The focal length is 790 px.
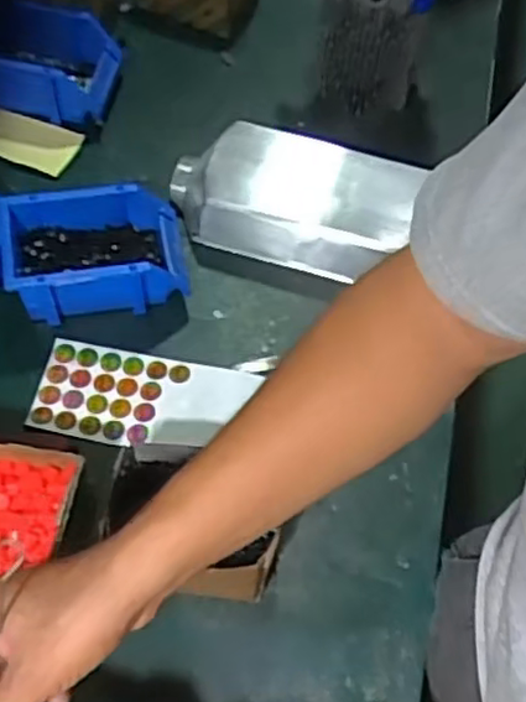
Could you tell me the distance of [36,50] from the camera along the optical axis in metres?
1.06

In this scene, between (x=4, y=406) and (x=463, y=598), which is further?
(x=4, y=406)

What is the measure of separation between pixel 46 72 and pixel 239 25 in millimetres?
289

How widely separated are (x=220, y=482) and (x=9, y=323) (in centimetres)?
50.8

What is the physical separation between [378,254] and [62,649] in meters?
0.58

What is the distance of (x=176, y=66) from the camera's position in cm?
108.3

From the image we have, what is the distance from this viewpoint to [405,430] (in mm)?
450

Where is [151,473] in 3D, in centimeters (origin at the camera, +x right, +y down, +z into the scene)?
(-10.3, 11.3, 72.3)

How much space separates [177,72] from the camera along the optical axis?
108.6 centimetres

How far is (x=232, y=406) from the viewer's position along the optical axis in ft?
2.65

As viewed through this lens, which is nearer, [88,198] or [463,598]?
[463,598]

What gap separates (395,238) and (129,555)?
0.56 meters

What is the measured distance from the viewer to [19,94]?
1.00 metres

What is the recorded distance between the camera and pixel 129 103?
104.4cm

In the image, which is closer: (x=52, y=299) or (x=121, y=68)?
(x=52, y=299)

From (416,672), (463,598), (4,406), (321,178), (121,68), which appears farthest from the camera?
(121,68)

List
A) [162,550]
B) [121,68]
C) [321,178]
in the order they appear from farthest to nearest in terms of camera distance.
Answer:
[121,68]
[321,178]
[162,550]

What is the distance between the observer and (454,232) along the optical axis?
364mm

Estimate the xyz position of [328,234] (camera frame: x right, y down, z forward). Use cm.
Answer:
(7.2, -12.6, 87.5)

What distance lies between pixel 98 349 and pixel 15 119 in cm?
36.2

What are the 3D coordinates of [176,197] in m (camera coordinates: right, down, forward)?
(-0.101, -0.179, 0.948)

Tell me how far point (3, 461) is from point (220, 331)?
277mm

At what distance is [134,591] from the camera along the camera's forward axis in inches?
16.25
